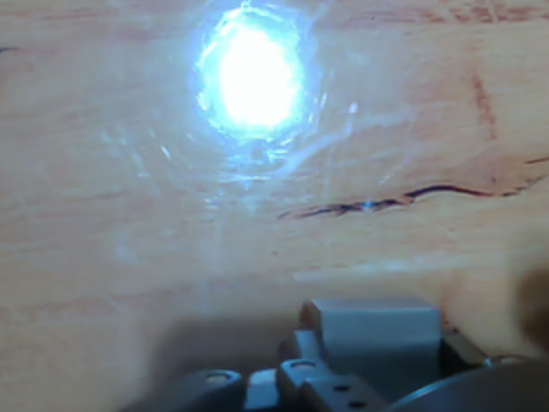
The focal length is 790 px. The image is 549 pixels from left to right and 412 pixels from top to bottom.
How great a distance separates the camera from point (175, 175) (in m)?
0.251

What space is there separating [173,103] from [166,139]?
0.039 ft

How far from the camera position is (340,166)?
9.99 inches

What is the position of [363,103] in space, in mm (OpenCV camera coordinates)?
(28, -33, 254)

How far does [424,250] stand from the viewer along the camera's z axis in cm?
25.6

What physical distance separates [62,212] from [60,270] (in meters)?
0.018

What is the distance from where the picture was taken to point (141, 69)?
0.818 feet

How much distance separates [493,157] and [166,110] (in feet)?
0.346

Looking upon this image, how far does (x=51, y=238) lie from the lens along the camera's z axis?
0.818ft

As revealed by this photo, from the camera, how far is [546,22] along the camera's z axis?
25.6cm

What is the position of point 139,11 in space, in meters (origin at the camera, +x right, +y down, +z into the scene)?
(-0.043, -0.062, 0.249)

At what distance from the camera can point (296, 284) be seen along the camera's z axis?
0.834ft

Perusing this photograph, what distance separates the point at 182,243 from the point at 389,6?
101 millimetres

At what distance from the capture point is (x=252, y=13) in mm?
251

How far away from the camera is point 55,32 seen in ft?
0.812

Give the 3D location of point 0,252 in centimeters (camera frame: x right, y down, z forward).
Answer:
(-8.6, 1.5, 24.8)

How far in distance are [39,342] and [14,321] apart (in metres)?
0.010

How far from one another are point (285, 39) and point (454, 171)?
6.8 centimetres
